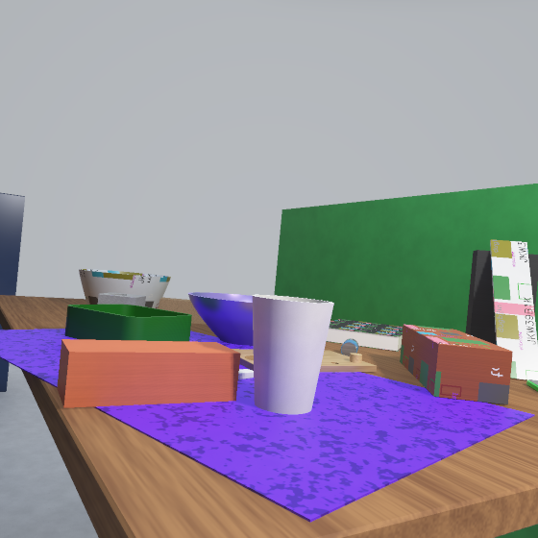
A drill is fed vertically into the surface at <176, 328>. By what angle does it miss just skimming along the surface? 0°
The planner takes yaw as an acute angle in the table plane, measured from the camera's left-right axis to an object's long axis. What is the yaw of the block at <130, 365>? 28°
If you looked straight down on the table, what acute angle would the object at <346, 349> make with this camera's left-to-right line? 77°
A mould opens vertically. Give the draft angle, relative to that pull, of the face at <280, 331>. 7°
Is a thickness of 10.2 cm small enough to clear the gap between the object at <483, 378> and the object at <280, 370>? Yes
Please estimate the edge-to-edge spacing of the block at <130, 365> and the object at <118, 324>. 19.5 cm
